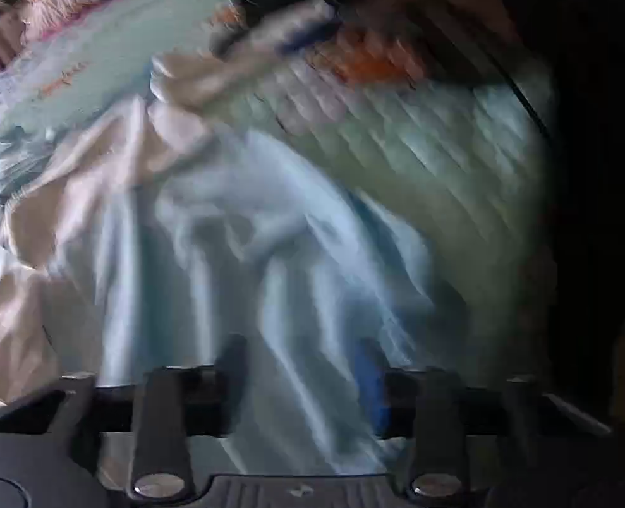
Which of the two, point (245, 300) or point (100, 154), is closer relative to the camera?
point (245, 300)

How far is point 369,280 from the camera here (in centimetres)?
21.3

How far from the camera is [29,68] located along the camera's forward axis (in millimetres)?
1079

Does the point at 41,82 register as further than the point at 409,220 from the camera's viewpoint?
Yes

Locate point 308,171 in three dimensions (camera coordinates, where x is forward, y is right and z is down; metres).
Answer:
(0.276, -0.002, -0.048)

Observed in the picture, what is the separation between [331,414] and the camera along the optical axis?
181 mm

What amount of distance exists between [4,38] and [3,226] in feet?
7.311

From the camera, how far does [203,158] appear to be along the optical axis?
330 mm

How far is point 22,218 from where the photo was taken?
0.365 metres

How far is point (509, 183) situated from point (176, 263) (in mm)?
190

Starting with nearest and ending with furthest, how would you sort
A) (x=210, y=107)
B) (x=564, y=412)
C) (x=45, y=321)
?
(x=564, y=412) < (x=45, y=321) < (x=210, y=107)

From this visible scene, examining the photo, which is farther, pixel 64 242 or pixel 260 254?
pixel 64 242

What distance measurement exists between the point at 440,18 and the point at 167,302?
25.7 centimetres

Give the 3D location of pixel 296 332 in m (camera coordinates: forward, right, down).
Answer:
(0.213, -0.007, 0.036)

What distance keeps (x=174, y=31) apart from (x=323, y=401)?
0.655m

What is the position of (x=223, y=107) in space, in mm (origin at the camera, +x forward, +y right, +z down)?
(386, -76, -125)

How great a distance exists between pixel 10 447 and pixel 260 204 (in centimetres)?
22.6

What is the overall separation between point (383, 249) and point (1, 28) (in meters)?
2.603

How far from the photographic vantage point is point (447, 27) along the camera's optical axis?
0.953ft

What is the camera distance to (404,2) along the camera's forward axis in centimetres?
28.6

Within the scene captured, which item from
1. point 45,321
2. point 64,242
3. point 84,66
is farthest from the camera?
point 84,66

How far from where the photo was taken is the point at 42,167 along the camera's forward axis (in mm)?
502

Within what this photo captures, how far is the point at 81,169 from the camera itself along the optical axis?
395 millimetres
